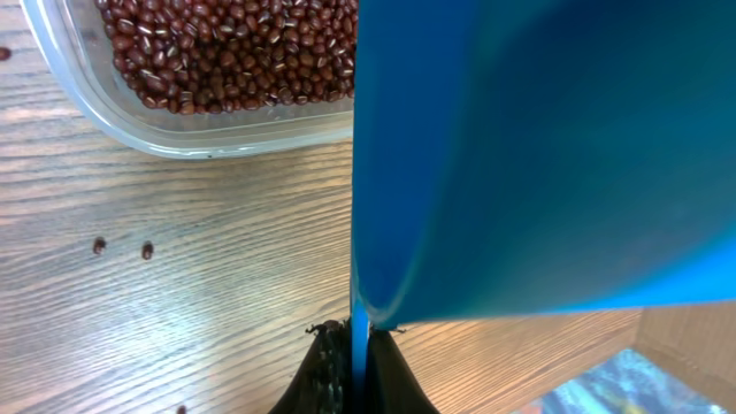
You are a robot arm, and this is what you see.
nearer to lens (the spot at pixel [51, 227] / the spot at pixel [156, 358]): The spot at pixel [51, 227].
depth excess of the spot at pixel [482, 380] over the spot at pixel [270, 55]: 9.2 in.
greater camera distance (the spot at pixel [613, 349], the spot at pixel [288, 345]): The spot at pixel [613, 349].
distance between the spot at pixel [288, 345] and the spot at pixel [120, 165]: 6.9 in.
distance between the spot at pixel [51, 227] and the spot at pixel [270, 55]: 5.8 in.
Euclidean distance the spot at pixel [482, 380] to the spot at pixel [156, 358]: 13.4 in.
